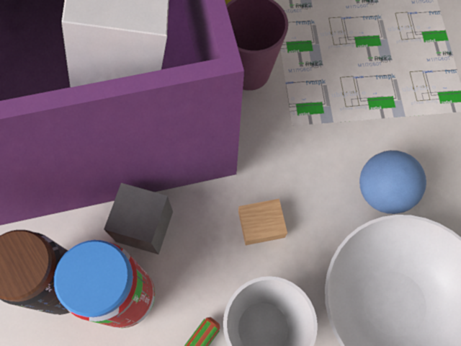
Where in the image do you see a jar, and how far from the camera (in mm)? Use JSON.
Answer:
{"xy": [104, 285], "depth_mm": 388}

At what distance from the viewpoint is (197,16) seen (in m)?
0.471

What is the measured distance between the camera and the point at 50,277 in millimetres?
405

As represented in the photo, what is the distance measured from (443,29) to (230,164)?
334mm

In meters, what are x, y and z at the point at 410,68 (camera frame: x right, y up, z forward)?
(0.219, 0.126, 0.614)

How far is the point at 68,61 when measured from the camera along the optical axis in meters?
0.393

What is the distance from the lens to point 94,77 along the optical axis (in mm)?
414

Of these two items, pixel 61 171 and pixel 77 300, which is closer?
pixel 77 300

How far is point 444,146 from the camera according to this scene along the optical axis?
581mm

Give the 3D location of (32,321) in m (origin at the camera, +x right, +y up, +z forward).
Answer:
(-0.200, -0.149, 0.510)

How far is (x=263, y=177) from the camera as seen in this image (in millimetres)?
565

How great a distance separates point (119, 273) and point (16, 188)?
14.4cm

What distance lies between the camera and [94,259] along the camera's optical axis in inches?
15.52

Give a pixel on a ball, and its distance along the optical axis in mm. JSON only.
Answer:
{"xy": [392, 182], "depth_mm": 498}

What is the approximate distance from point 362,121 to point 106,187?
0.300m

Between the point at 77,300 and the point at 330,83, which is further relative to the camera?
the point at 330,83

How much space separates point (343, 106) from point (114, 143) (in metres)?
0.295

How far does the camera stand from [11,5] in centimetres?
63.5

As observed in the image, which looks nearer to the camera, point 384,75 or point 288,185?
point 288,185
